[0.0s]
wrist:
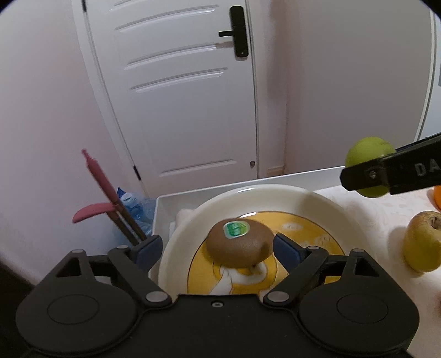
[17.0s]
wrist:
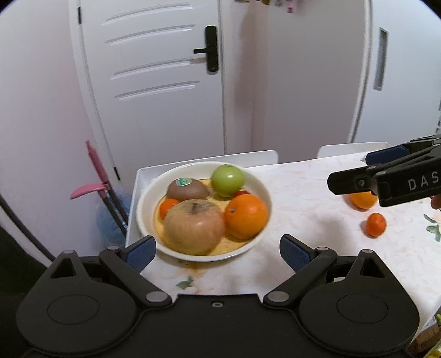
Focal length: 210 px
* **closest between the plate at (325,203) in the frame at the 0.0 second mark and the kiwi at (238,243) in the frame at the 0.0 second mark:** The kiwi.
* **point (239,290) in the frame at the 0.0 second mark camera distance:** 17cm.
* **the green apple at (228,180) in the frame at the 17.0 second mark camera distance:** 31cm.
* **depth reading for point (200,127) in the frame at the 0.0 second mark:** 109cm.
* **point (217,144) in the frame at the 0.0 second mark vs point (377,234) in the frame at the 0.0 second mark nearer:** Point (377,234) in the frame at the 0.0 second mark.
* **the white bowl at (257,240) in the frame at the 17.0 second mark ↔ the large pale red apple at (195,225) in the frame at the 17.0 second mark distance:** 8cm.
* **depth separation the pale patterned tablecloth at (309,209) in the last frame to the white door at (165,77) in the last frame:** 67cm.
